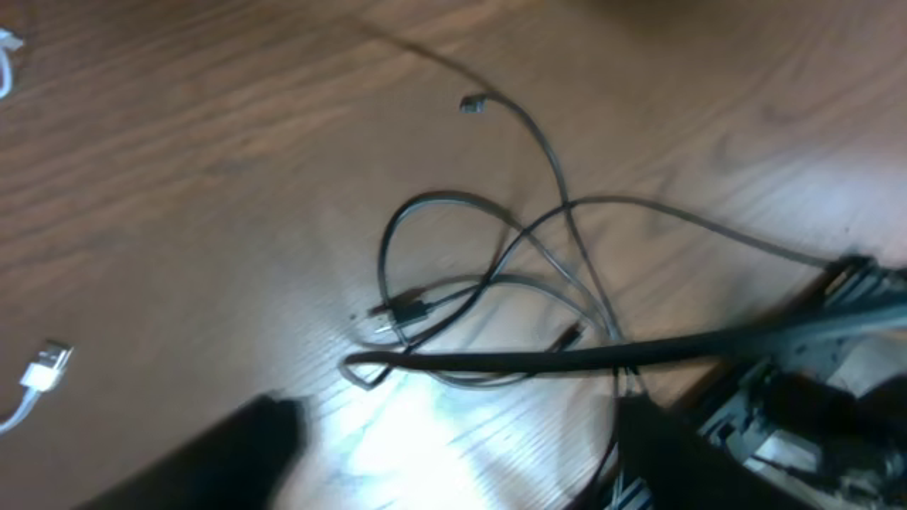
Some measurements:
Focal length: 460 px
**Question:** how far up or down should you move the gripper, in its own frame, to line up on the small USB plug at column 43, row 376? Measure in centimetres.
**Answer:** down 11.1 cm

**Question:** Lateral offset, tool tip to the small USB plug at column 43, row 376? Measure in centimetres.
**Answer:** left 24.5 cm

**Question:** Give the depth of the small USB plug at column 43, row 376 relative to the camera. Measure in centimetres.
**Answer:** 27.0 cm

